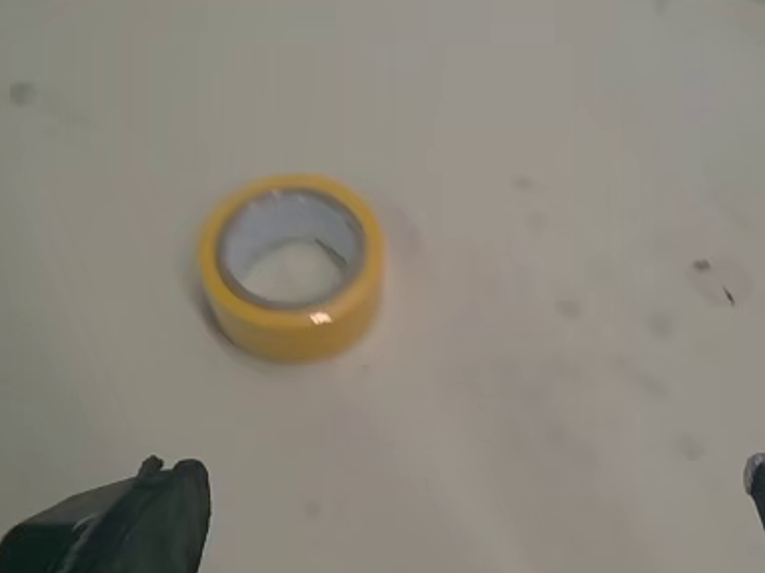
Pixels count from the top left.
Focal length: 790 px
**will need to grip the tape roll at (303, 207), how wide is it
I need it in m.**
0.044 m

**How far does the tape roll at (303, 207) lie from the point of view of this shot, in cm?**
21.1 cm

